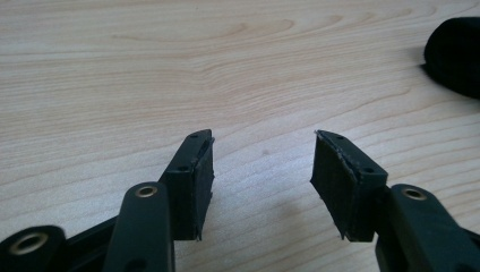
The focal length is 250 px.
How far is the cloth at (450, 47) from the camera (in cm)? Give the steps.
Physical span ≈ 4.8 cm
Opposite edges: (450, 18), (450, 88)
Apparent span = 88 - 18 = 70 px
Distance = focal length * physical span / apparent span = 250 * 4.8 / 70 = 17.1 cm
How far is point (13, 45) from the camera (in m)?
0.156
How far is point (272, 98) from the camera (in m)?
0.155
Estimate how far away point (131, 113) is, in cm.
13.6
